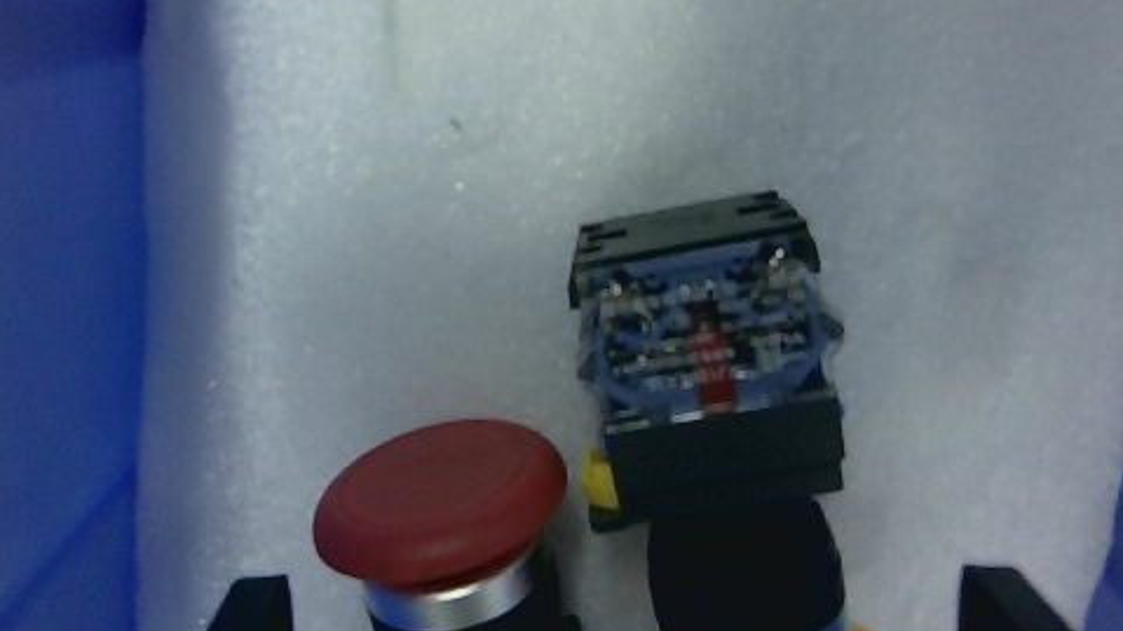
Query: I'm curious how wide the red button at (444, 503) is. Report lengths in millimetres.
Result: About 43 millimetres
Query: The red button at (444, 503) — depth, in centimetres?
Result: About 17.8 centimetres
